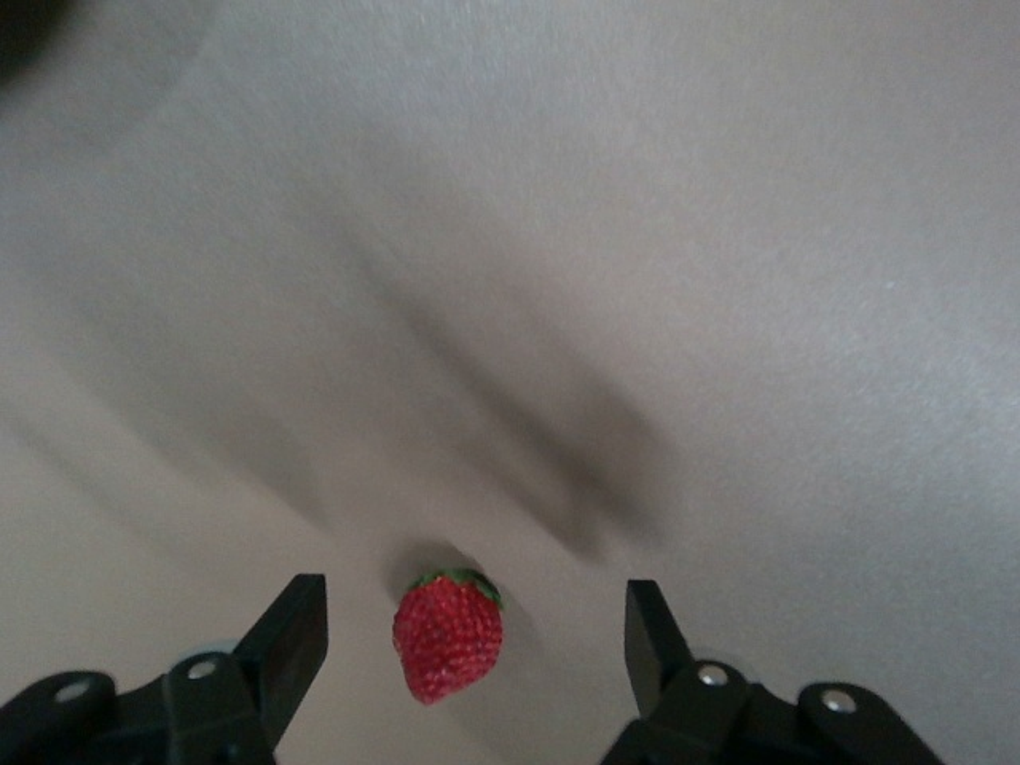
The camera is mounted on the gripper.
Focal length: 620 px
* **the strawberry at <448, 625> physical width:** 3.1cm
